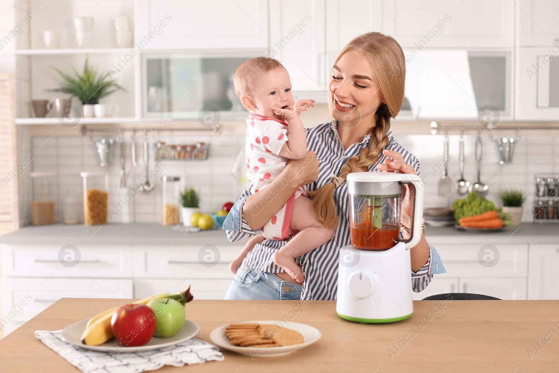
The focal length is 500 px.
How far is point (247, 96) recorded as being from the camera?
140cm

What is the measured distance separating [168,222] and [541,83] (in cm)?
229

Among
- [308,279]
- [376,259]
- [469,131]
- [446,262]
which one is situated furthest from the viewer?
[469,131]

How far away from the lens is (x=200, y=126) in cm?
316

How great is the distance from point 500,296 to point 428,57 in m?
1.34

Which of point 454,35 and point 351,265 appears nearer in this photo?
point 351,265

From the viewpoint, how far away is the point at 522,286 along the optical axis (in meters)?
2.60

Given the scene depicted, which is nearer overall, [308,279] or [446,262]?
[308,279]

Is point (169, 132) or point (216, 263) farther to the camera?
point (169, 132)

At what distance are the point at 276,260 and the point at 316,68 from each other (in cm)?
174

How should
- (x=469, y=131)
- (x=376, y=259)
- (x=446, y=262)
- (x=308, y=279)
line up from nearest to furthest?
(x=376, y=259), (x=308, y=279), (x=446, y=262), (x=469, y=131)

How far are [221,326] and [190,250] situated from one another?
65.7 inches

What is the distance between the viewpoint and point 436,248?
2633 mm

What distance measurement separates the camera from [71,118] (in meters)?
2.99

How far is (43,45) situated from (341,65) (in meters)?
2.55

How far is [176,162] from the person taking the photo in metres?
3.19

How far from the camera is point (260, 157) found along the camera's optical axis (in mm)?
1411

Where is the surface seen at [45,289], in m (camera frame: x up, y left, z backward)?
(-0.55, 1.24, -2.66)

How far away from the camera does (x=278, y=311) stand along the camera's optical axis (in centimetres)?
114

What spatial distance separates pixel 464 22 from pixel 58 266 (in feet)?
8.37

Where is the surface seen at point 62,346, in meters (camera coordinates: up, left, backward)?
(-0.29, 0.39, -0.90)

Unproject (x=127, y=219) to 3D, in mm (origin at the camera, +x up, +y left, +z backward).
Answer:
(-212, 970, -3207)

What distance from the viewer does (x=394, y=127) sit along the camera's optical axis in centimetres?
313
